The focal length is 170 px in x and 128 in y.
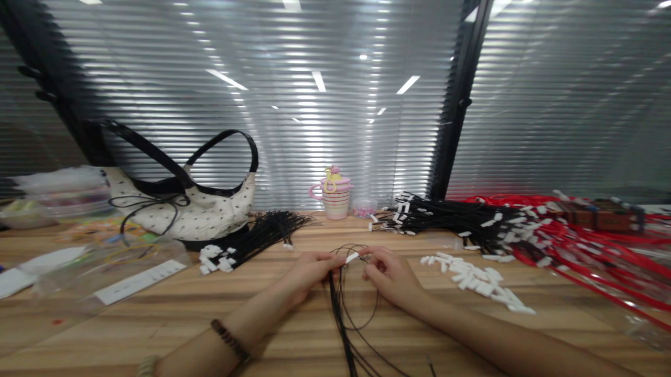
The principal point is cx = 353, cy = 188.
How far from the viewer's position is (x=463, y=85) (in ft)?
1.557

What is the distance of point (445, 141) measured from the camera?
556mm

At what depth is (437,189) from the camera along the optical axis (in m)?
0.600

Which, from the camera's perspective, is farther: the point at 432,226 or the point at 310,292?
the point at 432,226

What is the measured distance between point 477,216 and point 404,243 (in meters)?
0.201

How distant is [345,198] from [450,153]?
1.305ft

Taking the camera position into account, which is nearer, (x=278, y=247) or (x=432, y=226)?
(x=278, y=247)

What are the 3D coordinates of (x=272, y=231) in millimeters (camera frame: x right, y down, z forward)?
(-214, 152, 439)

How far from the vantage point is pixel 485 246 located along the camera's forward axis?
369 mm

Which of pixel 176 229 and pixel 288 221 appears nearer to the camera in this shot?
pixel 176 229

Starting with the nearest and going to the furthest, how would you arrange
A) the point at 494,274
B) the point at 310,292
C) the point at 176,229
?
1. the point at 310,292
2. the point at 494,274
3. the point at 176,229

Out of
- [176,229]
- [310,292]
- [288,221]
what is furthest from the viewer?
[288,221]

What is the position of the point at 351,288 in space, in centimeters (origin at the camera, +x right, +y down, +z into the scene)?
(-0.4, 22.2, 27.6)

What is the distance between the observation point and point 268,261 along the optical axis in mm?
342

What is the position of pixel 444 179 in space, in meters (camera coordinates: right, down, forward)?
(0.314, -0.039, 0.576)

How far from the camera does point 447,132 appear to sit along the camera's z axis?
0.545m

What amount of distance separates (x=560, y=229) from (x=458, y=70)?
1.988 ft

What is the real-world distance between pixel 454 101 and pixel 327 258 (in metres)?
0.662

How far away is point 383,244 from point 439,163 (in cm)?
41.7

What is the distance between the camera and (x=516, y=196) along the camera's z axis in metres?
0.617

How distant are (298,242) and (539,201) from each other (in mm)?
776

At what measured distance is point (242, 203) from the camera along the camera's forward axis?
0.408m

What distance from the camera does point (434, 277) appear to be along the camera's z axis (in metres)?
0.295
